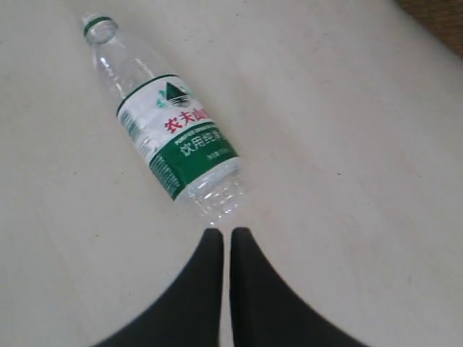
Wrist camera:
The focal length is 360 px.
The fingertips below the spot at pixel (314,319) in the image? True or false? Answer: false
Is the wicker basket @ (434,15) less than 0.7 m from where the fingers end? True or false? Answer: true
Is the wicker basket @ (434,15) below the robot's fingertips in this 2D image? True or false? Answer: false
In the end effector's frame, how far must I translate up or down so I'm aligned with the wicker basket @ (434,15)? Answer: 0.079 m up
